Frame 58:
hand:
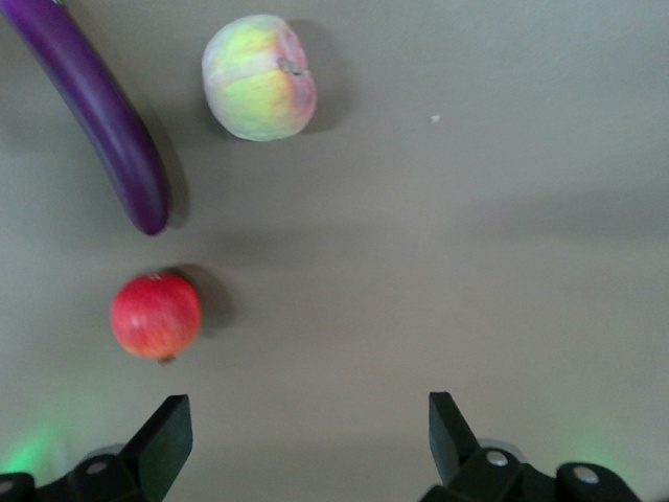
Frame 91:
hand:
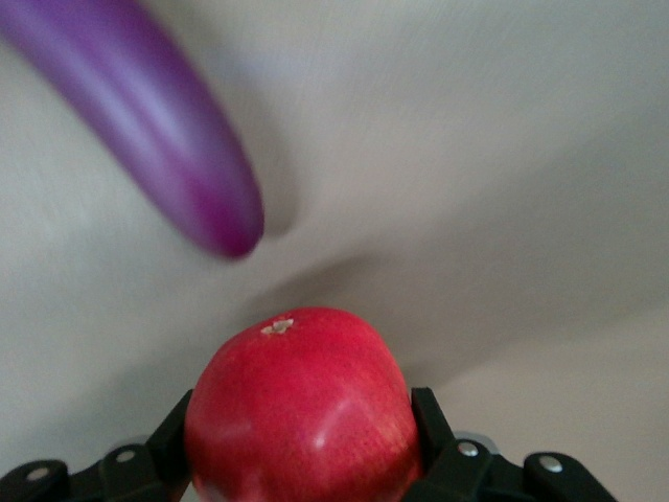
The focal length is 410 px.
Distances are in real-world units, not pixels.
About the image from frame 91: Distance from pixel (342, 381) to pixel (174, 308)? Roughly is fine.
roughly 4 in
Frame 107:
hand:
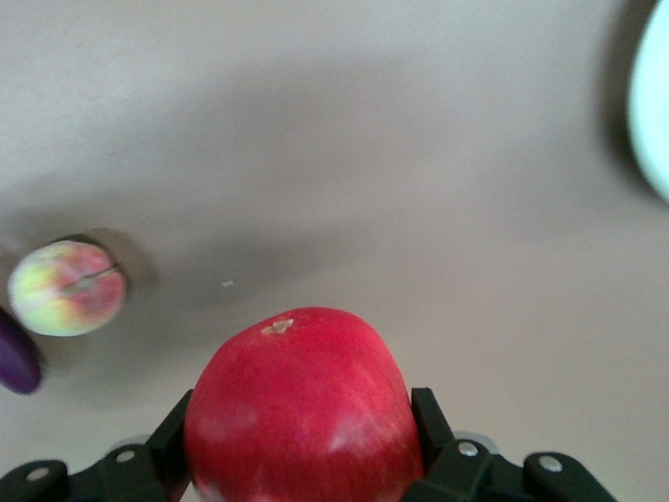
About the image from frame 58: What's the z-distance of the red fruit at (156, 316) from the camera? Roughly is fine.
roughly 13 in
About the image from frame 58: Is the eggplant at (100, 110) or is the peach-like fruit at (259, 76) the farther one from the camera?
the eggplant
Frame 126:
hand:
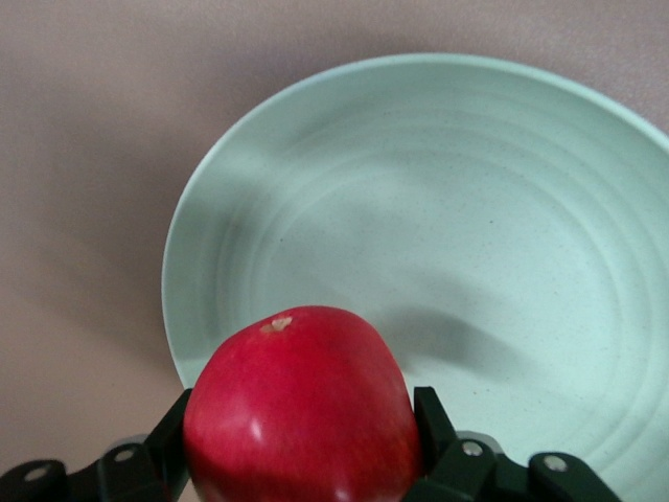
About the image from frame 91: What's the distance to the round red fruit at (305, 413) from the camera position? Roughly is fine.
roughly 4 in
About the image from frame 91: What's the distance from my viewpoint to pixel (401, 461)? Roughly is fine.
roughly 4 in
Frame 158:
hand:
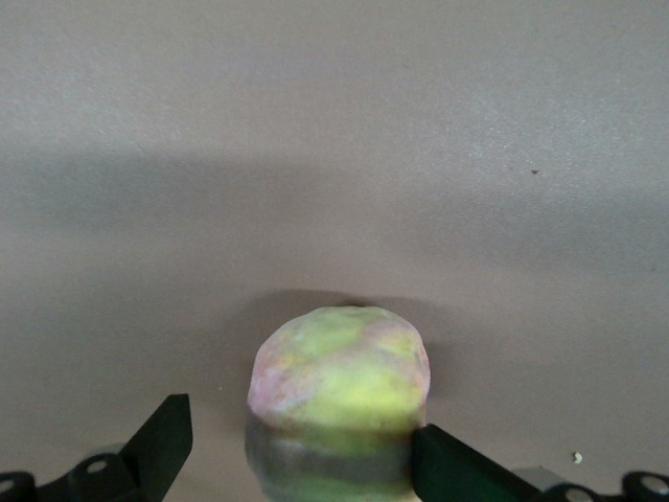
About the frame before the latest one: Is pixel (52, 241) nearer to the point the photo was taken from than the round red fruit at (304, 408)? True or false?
false
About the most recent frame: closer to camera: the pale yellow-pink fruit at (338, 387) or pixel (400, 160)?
the pale yellow-pink fruit at (338, 387)
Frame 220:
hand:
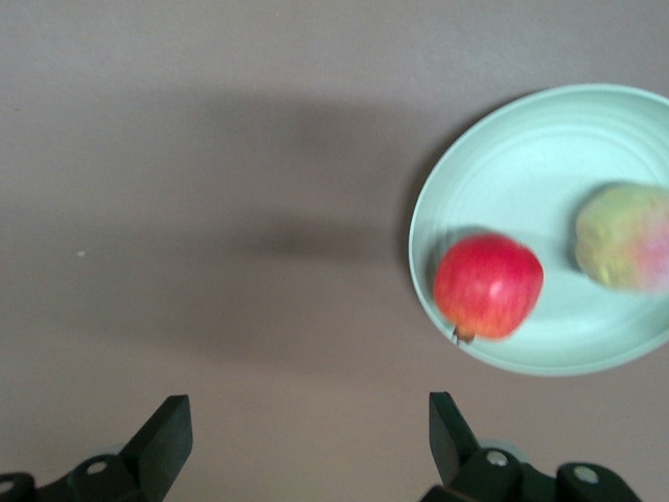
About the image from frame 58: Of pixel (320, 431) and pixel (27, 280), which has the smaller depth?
pixel (27, 280)
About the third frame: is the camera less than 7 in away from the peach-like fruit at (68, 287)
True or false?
false
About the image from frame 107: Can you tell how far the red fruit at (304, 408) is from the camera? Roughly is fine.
roughly 4 in
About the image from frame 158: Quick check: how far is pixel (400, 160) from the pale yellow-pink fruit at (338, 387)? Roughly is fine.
roughly 4 in
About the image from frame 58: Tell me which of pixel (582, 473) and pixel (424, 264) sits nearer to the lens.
pixel (582, 473)
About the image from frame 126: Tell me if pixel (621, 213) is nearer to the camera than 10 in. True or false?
true
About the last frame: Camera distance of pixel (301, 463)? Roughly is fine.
roughly 18 in
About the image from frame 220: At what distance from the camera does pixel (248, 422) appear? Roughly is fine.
roughly 18 in
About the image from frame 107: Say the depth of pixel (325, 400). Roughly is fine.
roughly 4 in
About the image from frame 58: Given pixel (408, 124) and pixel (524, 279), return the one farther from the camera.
pixel (524, 279)
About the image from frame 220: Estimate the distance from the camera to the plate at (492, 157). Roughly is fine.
roughly 12 in
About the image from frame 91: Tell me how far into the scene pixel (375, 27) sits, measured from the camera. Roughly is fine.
roughly 6 in
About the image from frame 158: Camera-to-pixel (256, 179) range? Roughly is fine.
roughly 7 in
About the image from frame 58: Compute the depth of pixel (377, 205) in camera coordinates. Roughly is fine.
roughly 14 in
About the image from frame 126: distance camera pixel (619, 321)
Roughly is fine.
roughly 6 in
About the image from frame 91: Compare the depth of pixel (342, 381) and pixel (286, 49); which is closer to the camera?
pixel (342, 381)
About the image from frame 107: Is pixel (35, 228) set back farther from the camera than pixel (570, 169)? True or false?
true
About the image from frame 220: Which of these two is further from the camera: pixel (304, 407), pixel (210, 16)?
pixel (304, 407)
